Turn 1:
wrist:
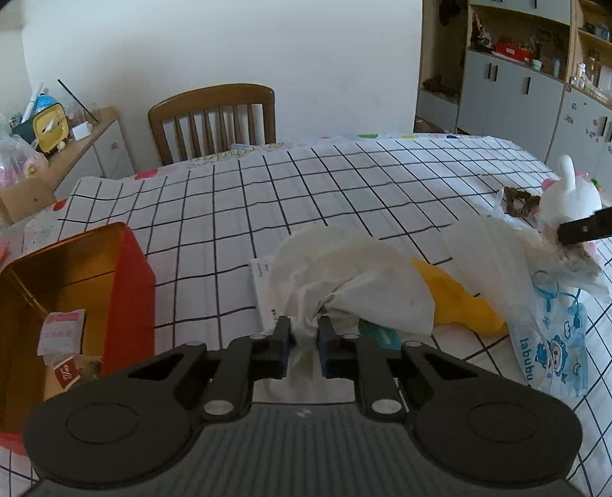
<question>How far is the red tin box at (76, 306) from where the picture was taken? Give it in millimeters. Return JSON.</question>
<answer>{"result_mm": 220}</answer>
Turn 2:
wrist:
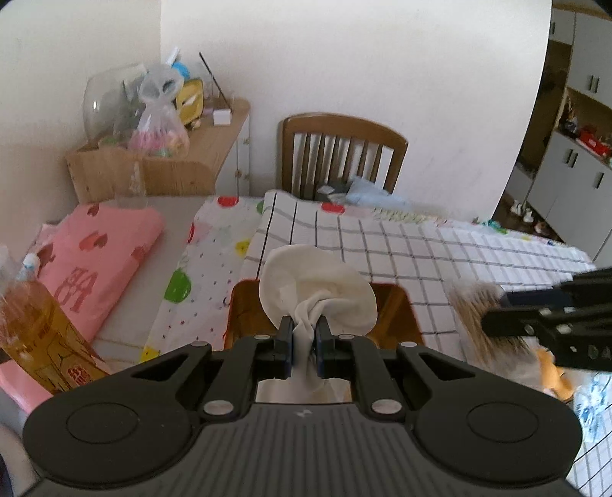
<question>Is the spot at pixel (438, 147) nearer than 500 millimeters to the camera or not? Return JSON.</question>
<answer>{"result": false}</answer>
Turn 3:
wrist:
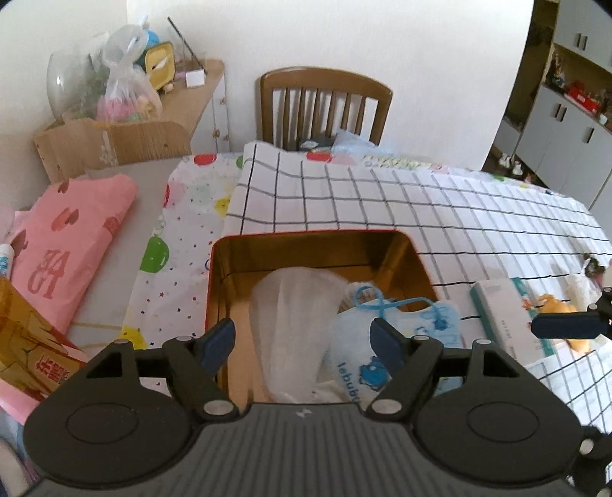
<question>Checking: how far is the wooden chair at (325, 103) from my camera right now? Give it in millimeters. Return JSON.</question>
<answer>{"result_mm": 944}</answer>
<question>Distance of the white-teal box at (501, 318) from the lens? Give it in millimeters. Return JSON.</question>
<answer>{"result_mm": 250}</answer>
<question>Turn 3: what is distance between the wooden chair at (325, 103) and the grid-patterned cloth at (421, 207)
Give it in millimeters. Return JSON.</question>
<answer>{"result_mm": 738}</answer>
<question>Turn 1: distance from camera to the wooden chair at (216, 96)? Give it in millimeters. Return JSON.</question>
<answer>{"result_mm": 833}</answer>
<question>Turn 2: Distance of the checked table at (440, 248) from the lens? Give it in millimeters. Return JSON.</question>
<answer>{"result_mm": 457}</answer>
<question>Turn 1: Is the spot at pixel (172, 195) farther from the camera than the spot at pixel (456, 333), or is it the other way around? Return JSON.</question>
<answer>{"result": "spot at pixel (172, 195)"}</answer>
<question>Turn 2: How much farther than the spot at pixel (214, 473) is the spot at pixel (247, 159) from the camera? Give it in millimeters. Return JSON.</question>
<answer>{"result_mm": 1014}</answer>
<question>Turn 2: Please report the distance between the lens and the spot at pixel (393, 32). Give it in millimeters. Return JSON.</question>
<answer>{"result_mm": 773}</answer>
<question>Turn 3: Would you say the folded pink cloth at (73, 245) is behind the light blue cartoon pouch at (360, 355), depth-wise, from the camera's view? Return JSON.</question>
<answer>{"result": true}</answer>
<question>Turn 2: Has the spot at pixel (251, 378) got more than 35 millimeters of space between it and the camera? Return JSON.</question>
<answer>{"result": true}</answer>
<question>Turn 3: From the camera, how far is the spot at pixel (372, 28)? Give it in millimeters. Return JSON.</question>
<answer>{"result_mm": 767}</answer>
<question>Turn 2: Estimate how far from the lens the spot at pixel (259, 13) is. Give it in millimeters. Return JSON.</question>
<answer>{"result_mm": 724}</answer>
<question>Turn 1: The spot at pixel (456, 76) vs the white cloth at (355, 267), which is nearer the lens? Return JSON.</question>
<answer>{"result": "white cloth at (355, 267)"}</answer>
